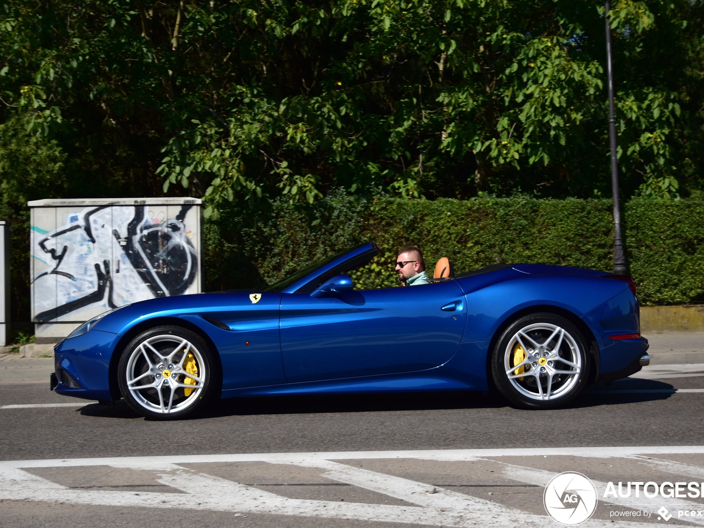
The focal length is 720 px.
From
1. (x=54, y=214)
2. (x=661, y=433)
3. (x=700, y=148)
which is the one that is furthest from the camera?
(x=700, y=148)

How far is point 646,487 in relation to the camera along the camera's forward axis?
3.65m

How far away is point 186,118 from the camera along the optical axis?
1091 cm

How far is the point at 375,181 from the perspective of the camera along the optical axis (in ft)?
37.6

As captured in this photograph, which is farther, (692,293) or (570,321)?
(692,293)

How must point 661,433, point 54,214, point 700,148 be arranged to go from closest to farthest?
point 661,433, point 54,214, point 700,148

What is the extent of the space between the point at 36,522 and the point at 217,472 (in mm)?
1001

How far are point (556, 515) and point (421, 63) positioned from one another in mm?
10706

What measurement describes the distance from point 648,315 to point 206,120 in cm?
738

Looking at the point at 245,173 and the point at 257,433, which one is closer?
the point at 257,433

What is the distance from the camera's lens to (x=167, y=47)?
11.9m

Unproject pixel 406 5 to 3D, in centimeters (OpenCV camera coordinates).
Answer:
(80, -381, 1055)

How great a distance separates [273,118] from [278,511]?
779 cm

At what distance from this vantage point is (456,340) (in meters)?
5.22

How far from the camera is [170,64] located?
11.1 meters

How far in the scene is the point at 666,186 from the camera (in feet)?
37.8

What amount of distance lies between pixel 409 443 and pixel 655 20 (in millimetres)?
9908

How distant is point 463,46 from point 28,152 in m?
7.21

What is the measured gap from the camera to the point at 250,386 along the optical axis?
517 centimetres

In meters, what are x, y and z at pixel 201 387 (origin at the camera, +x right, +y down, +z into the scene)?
(-1.09, 0.90, 5.18)

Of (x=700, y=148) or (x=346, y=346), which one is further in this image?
(x=700, y=148)

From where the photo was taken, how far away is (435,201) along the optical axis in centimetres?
1103

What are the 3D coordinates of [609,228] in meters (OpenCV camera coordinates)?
(4.01, -0.55, 11.20)
